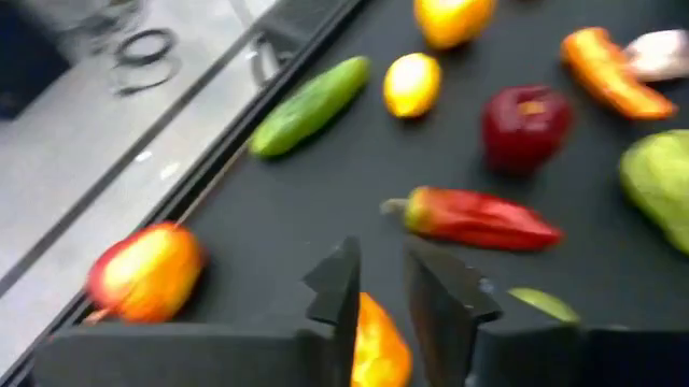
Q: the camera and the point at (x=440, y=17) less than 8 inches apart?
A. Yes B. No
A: B
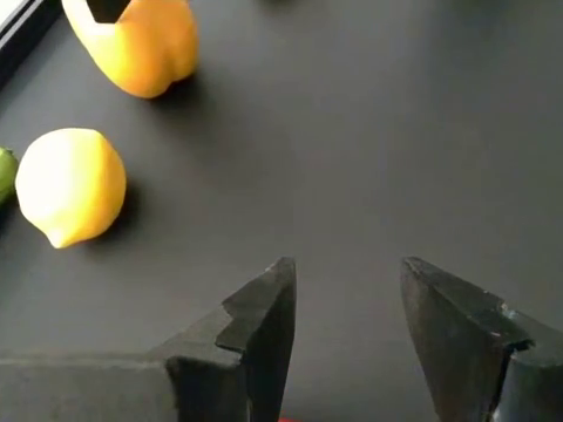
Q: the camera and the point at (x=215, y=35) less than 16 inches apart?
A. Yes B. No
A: A
